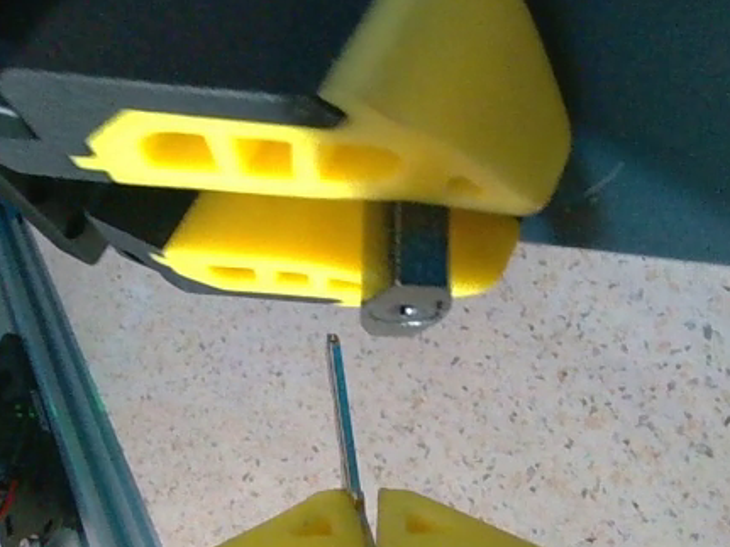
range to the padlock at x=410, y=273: 3.7 in
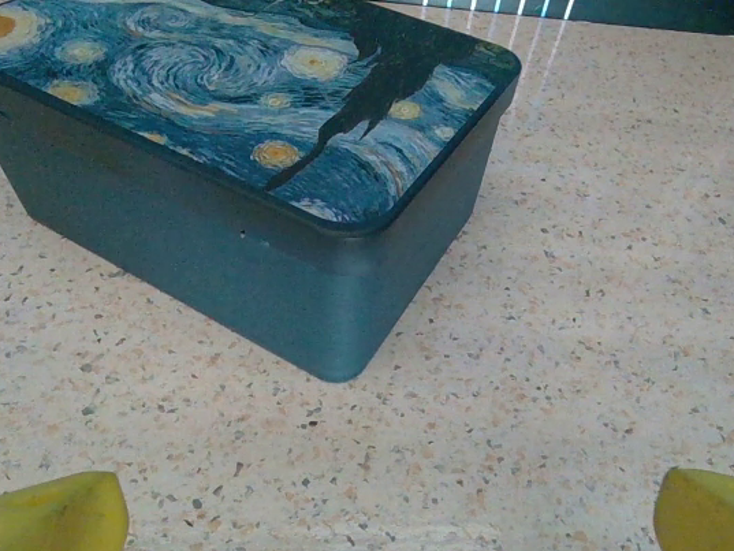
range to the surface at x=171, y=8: 8.2 in
